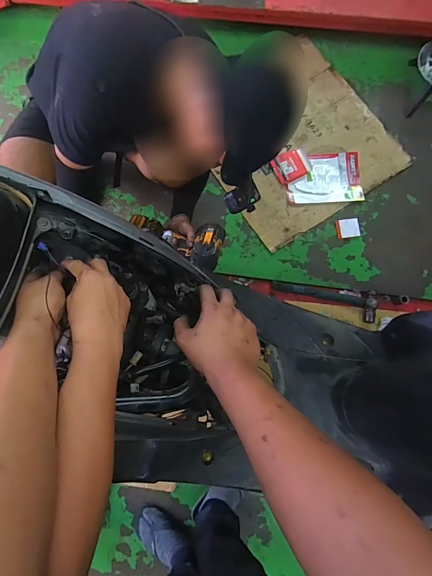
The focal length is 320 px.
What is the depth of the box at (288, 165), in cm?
118.0
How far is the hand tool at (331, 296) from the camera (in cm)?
95.4
